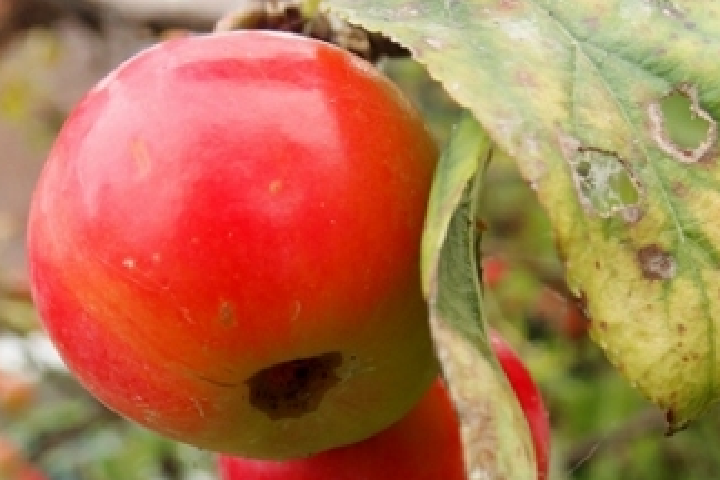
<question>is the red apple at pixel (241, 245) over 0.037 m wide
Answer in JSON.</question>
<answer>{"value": true}</answer>
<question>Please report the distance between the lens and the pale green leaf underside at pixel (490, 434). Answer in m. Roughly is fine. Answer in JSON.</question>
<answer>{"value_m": 0.20}</answer>
